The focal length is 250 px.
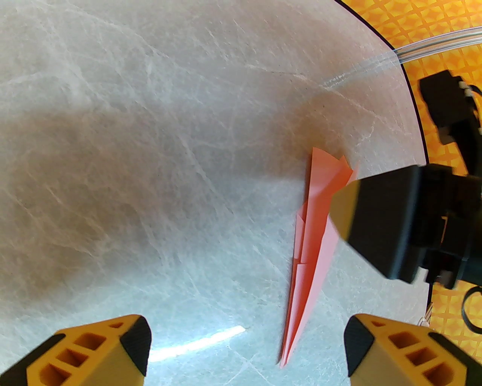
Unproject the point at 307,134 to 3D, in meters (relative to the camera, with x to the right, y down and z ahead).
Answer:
(0.062, -0.062, 0.221)

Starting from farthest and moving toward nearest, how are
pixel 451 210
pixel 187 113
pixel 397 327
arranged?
pixel 187 113 → pixel 451 210 → pixel 397 327

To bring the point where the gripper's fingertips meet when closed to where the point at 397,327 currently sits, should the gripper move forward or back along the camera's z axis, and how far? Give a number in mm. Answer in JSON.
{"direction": "back", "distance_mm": 23}

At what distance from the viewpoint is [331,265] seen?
0.749 ft

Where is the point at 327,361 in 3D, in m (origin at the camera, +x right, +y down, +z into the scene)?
(0.098, 0.177, 0.226)

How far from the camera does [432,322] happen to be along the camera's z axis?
505 millimetres

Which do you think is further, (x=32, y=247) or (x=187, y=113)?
(x=187, y=113)

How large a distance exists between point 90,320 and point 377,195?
0.574 ft

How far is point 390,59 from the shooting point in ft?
1.383

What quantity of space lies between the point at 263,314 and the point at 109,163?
5.93 inches

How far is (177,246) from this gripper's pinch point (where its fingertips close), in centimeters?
6.8

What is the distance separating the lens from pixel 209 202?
6.40 inches

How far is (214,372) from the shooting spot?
15.4 centimetres

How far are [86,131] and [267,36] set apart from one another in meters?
0.187

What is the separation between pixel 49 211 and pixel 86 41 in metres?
0.113

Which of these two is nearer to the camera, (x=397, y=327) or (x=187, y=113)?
(x=397, y=327)

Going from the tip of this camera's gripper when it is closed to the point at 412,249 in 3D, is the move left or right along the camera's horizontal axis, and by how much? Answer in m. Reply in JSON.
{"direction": "right", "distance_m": 0.093}

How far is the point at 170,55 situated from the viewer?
150 mm

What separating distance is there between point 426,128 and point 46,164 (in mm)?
759

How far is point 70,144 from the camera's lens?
0.378 ft

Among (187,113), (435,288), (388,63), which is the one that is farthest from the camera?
(435,288)

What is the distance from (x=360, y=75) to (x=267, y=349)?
366 millimetres

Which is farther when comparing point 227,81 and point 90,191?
point 227,81

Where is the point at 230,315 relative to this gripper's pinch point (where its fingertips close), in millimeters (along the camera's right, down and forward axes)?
(-1, 33, 74)

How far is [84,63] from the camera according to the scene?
11.7 cm

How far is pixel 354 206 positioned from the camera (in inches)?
5.16

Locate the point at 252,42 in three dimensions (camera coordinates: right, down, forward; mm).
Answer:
(11, -144, 193)
